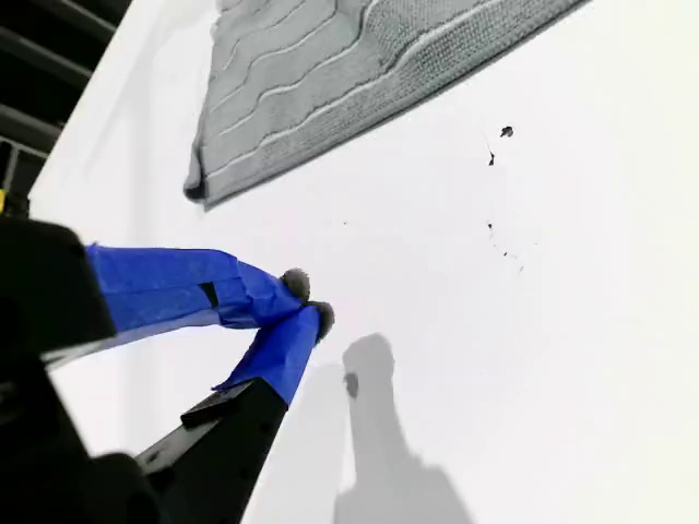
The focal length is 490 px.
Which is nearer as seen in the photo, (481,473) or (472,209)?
(481,473)

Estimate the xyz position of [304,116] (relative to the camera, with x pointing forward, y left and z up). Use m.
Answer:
(0.227, 0.023, 0.067)

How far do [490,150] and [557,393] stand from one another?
0.072 metres

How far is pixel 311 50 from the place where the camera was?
0.236 metres

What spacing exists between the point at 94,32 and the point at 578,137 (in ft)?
8.889

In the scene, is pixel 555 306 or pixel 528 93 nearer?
pixel 555 306

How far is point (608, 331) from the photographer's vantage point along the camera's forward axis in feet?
0.354

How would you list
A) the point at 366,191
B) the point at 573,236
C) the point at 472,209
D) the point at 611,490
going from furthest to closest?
1. the point at 366,191
2. the point at 472,209
3. the point at 573,236
4. the point at 611,490

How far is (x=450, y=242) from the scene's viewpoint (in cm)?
14.6

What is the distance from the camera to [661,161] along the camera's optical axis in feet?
0.363

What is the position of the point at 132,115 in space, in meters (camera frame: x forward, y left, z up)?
(0.471, 0.210, 0.139)

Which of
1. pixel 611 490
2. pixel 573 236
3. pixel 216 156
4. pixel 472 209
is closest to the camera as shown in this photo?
pixel 611 490

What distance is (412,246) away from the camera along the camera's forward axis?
0.157 metres

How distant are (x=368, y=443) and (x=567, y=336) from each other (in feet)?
0.215

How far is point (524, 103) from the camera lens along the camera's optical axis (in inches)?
5.61

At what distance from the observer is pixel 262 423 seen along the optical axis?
9.7 centimetres

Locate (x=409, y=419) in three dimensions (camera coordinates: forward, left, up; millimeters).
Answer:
(137, -15, -44)

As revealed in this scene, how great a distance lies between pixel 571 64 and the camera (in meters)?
0.135

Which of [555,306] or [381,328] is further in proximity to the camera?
[381,328]

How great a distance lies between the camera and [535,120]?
13.8 cm

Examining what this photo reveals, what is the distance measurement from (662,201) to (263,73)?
21.5 cm

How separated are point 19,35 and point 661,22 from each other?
8.993 feet
